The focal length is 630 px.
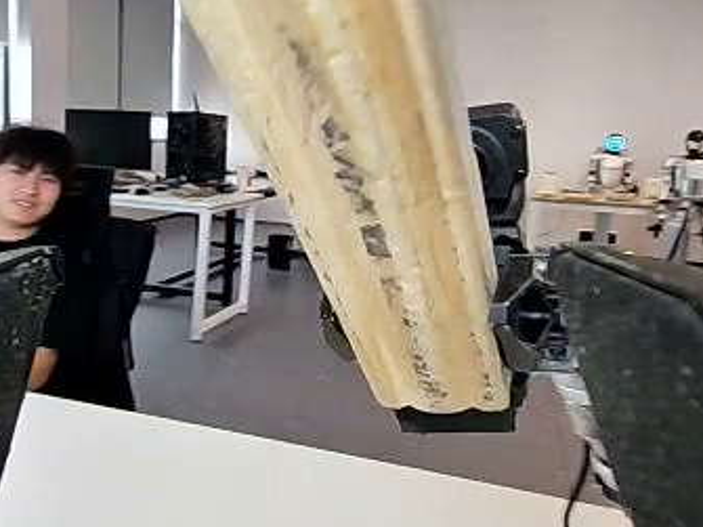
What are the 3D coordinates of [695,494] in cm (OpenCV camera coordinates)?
(3.5, 2.3, 7.0)

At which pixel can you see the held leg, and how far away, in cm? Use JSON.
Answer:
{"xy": [288, 32], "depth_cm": 9.0}

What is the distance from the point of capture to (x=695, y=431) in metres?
0.07

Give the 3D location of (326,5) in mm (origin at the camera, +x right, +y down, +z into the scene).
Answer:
(-4, -37, 88)

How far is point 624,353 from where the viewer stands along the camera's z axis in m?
0.08

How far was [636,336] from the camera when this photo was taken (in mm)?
80

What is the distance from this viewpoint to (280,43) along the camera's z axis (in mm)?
91

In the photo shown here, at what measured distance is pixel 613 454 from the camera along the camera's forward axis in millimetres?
88

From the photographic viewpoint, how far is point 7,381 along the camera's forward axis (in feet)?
0.27

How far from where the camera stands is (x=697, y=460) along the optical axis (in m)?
0.07

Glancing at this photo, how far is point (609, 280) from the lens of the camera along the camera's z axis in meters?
0.09
